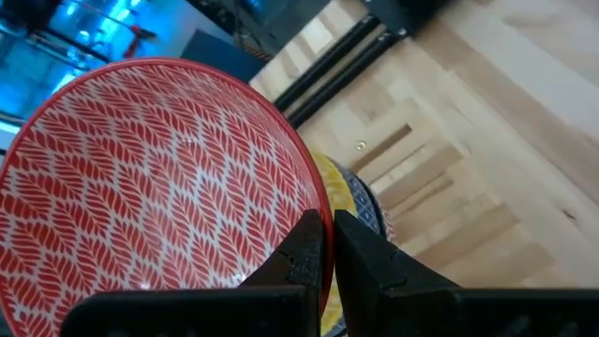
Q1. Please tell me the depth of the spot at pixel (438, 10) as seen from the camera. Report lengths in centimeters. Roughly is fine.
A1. 48 centimeters

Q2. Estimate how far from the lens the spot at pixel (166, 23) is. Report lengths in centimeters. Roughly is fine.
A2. 313 centimeters

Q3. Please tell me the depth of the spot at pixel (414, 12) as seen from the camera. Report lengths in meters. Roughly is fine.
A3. 0.48 meters

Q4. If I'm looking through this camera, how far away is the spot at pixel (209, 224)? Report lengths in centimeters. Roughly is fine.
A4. 15 centimeters

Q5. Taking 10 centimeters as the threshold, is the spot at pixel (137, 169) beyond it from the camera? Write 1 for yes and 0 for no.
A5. 1

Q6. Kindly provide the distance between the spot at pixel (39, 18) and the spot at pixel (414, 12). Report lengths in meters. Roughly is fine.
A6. 4.33 meters

